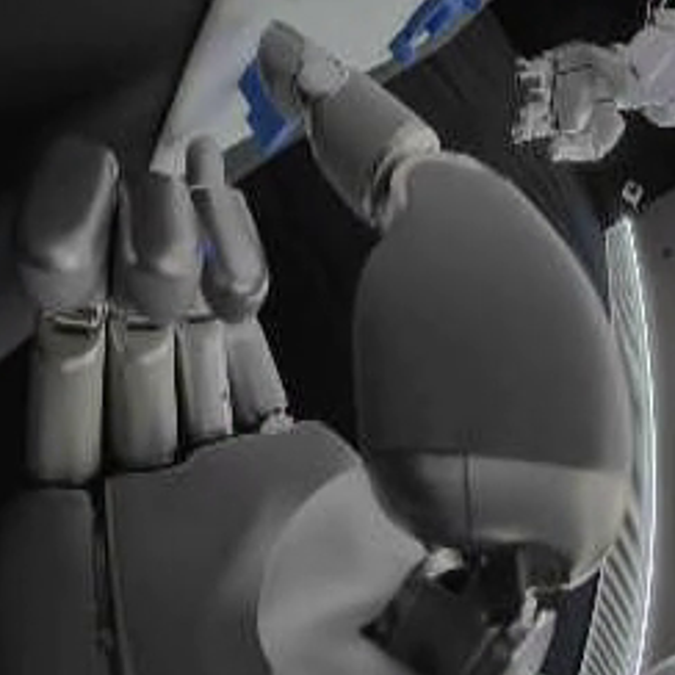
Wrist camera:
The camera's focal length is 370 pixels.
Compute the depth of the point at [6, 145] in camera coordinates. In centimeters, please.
I'd estimate 6.4 cm.

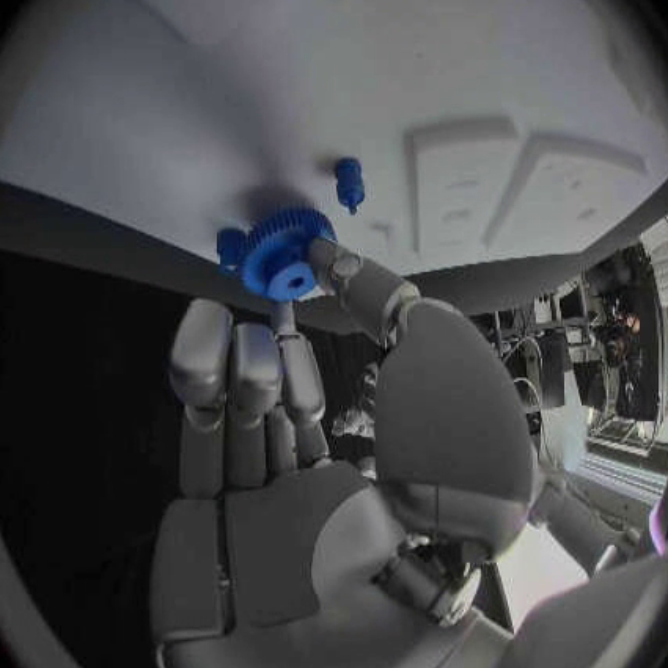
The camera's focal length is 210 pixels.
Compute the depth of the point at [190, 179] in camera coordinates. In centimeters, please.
I'd estimate 8.1 cm.

